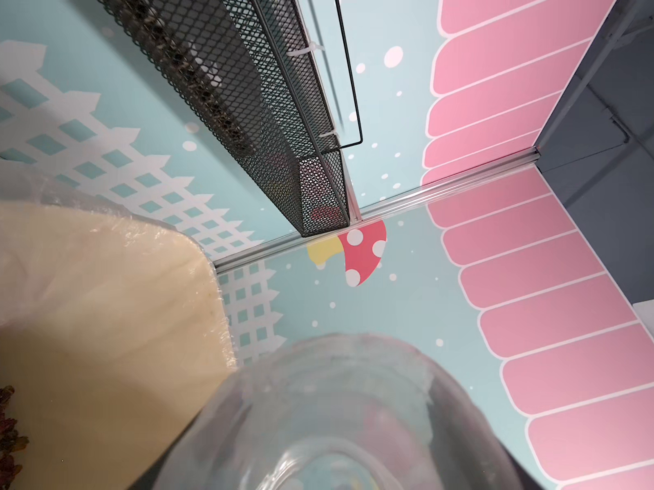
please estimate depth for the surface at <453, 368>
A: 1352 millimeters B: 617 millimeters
B: 617 millimeters
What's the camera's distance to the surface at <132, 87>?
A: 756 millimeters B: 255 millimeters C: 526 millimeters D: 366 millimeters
D: 366 millimeters
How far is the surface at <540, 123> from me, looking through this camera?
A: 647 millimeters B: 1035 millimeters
A: 647 millimeters
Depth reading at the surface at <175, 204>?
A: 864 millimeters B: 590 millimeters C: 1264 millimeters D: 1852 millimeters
B: 590 millimeters
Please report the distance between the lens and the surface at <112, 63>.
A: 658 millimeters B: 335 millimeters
B: 335 millimeters
